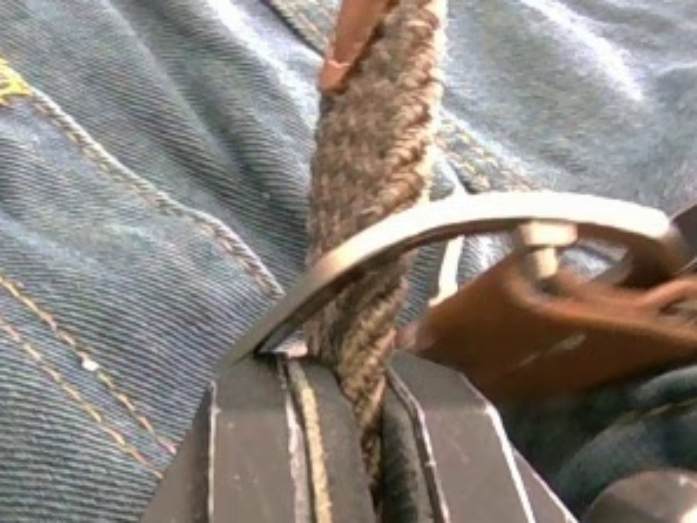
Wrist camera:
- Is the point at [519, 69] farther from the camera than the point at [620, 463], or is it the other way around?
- The point at [519, 69].
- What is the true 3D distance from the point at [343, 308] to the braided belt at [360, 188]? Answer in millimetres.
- Approx. 11 millimetres.
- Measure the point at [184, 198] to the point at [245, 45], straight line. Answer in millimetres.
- Approx. 49 millimetres.
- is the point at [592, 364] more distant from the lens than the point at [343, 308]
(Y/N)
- Y.
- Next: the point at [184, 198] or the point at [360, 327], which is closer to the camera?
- The point at [360, 327].
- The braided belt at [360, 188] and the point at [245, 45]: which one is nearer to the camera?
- The braided belt at [360, 188].
